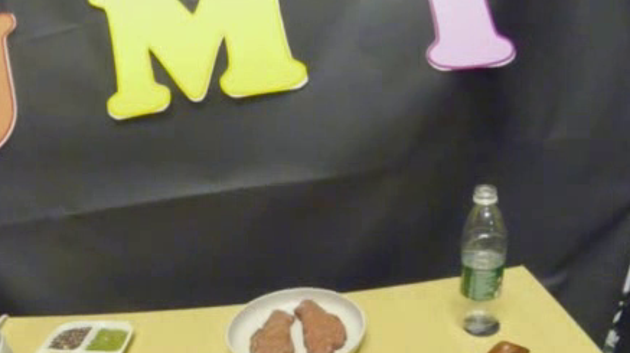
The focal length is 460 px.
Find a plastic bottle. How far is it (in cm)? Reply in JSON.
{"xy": [483, 231], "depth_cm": 55.7}
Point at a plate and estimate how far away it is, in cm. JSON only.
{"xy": [278, 300], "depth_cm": 75.7}
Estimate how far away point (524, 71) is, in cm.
73.0
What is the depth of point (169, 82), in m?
0.80
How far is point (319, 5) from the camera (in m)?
0.74
